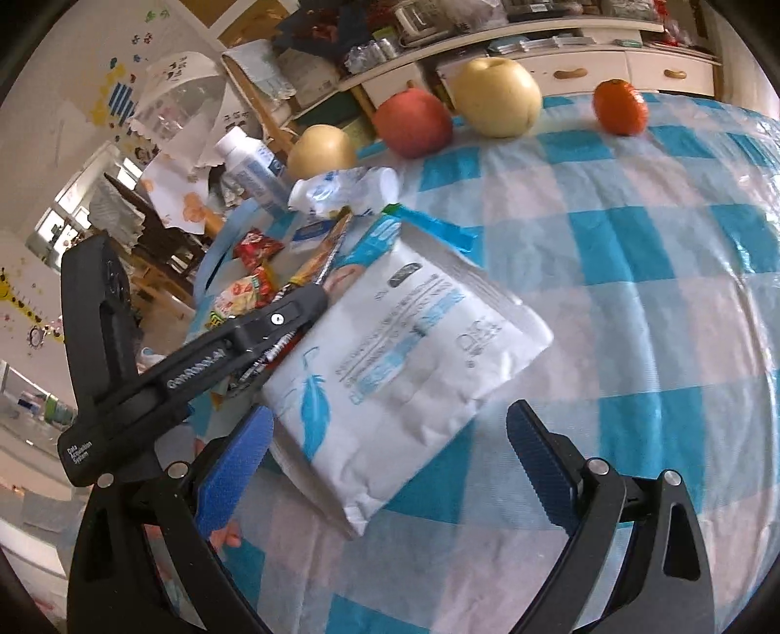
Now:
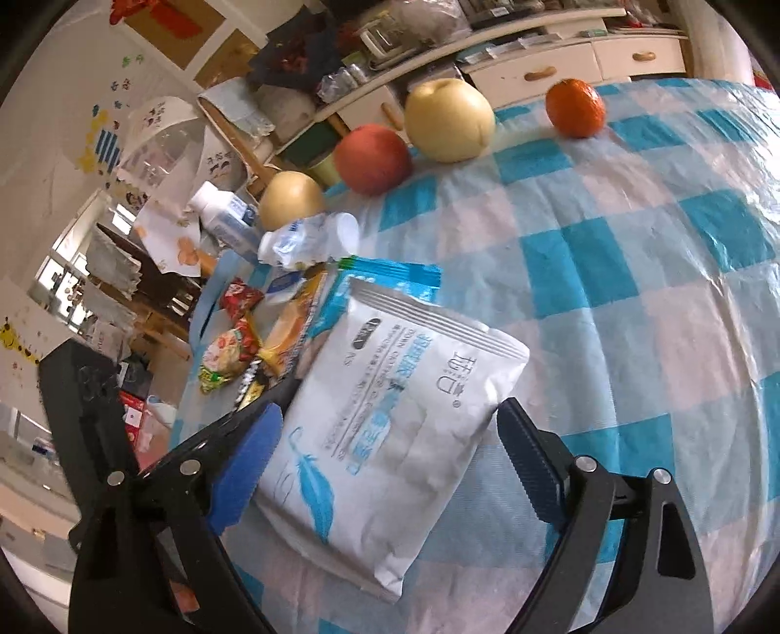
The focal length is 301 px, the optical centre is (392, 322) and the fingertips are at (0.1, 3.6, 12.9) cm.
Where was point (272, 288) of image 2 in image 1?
[299, 237]
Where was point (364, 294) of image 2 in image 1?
[411, 237]
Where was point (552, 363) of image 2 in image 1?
[597, 325]
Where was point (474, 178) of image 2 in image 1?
[519, 154]
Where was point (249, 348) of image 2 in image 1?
[267, 296]
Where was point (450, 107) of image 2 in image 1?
[504, 84]
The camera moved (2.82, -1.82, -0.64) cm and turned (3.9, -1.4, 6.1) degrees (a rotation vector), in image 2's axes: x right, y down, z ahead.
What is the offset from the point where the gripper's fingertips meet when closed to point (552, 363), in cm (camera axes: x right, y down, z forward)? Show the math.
In image 1: (597, 325)
Lens distortion: too large to triangulate
Estimated depth ≈ 11.9 cm
Right of the camera ≈ 7.1 cm
Down from the camera ≈ 1.8 cm
Offset = (right, down, depth) - fingertips = (7.1, 1.8, 11.9) - (0.1, 3.6, 12.9) = (7.0, -1.8, -1.0) cm
Between the fingers? no
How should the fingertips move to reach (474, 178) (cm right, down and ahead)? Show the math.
In image 1: (519, 154)
Lens distortion: too large to triangulate
Estimated depth ≈ 21.4 cm
Right of the camera ≈ 6.5 cm
Down from the camera ≈ -11.5 cm
Offset = (right, down, depth) - fingertips = (6.5, -11.5, 21.4) - (0.1, 3.6, 12.9) = (6.4, -15.1, 8.5) cm
Between the fingers? no
